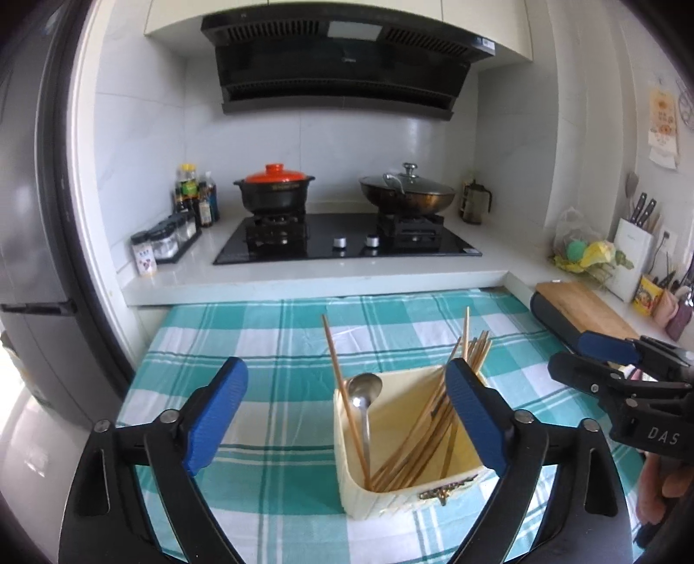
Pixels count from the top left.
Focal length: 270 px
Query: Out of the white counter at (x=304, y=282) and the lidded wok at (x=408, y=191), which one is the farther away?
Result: the lidded wok
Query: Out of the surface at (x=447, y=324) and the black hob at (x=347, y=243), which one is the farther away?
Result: the black hob at (x=347, y=243)
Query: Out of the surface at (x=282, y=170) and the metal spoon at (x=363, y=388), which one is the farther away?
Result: the surface at (x=282, y=170)
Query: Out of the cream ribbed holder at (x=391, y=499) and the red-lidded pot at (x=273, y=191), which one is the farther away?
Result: the red-lidded pot
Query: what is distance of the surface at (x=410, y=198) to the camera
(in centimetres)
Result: 70.1 cm
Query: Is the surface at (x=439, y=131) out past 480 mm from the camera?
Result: yes
